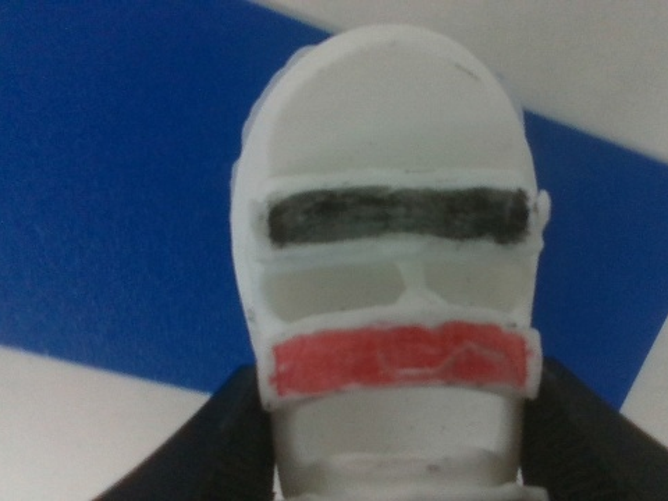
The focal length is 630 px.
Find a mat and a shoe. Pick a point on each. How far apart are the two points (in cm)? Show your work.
Mat: at (85, 195), depth: about 14.9 cm
Shoe: at (391, 265), depth: about 10.2 cm
Offset in the image plane: about 7.3 cm
Depth offset = 14.9 - 10.2 = 4.7 cm
Straight-line distance = sqrt(offset in the image plane^2 + depth offset^2) = sqrt(7.3^2 + 4.7^2) = 8.7 cm
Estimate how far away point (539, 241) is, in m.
0.17
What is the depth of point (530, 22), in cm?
15.3
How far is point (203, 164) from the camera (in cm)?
15.1
